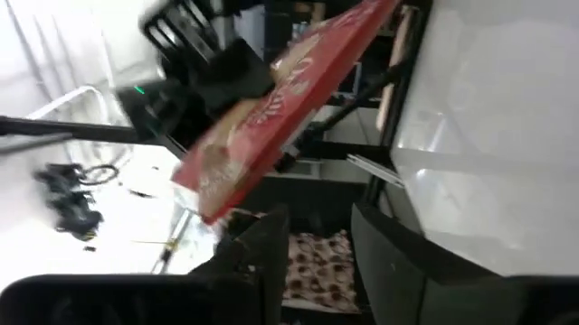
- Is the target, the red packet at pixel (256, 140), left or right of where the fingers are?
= left
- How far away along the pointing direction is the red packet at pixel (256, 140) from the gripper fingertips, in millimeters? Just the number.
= 65
